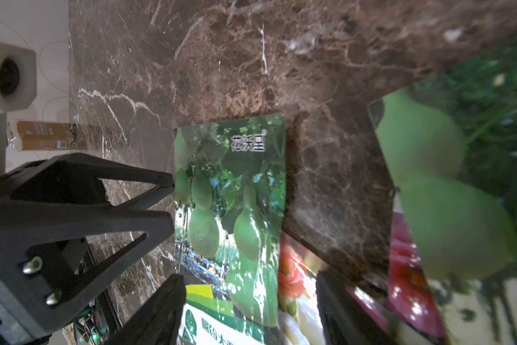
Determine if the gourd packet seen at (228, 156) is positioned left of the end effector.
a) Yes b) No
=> a
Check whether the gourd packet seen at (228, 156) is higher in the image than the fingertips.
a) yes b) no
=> a
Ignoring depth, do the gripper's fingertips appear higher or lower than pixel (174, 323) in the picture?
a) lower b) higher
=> b
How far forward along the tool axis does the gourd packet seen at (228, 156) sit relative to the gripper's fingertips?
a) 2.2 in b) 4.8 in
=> a
